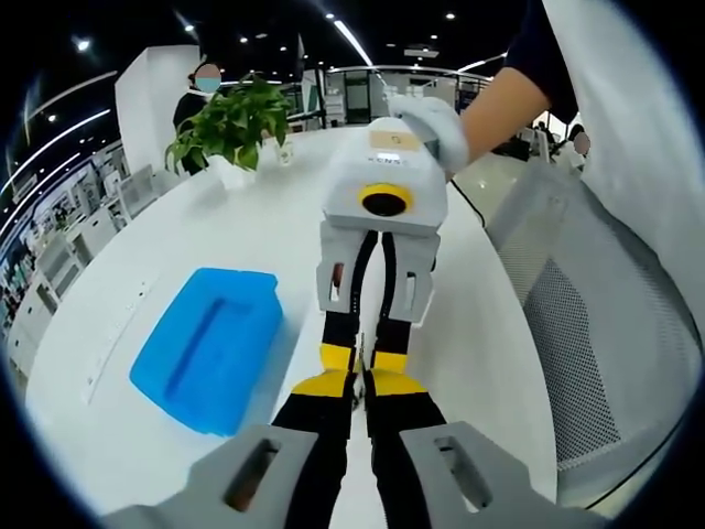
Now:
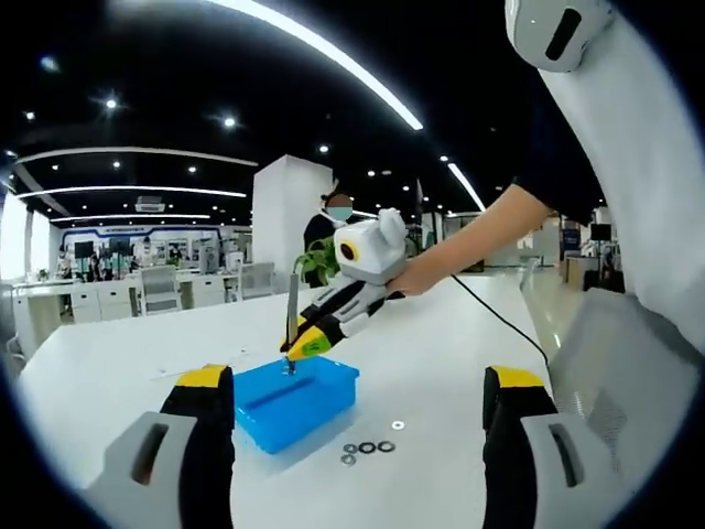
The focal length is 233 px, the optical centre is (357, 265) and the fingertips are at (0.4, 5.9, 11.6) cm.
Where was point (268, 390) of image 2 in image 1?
[183, 344]
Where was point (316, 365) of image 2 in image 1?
[218, 280]
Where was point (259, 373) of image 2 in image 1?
[168, 322]
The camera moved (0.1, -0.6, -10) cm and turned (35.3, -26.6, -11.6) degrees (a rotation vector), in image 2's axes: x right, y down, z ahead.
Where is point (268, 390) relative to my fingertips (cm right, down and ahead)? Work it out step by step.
In image 1: (183, 344)
Lens distortion: too large to triangulate
Estimated depth ≈ 29.7 cm
Right of the camera ≈ -13.4 cm
Down from the camera ≈ 19.0 cm
From the fingertips = (right, down, depth) - fingertips = (-13.4, 19.0, 29.7) - (0.4, 5.9, 11.6) = (-13.8, 13.1, 18.1) cm
Between the fingers? no
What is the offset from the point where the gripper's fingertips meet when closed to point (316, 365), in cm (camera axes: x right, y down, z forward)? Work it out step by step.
In image 1: (218, 280)
Lens distortion: too large to triangulate
Estimated depth ≈ 34.5 cm
Right of the camera ≈ -6.5 cm
Down from the camera ≈ 16.1 cm
From the fingertips = (right, down, depth) - fingertips = (-6.5, 16.1, 34.5) - (0.4, 5.9, 11.6) = (-6.9, 10.2, 22.9) cm
Between the fingers? no
